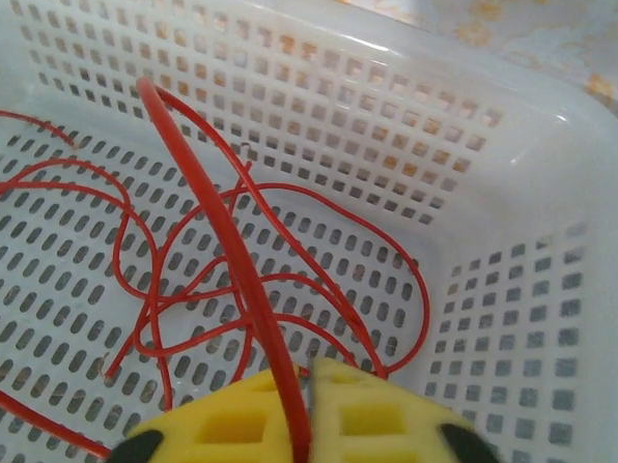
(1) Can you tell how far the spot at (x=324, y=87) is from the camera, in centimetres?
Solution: 18.7
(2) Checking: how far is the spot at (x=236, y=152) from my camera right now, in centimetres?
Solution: 23.5
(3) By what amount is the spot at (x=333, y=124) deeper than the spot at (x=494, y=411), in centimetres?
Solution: 5.3
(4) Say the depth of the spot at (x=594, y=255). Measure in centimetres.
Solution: 13.9
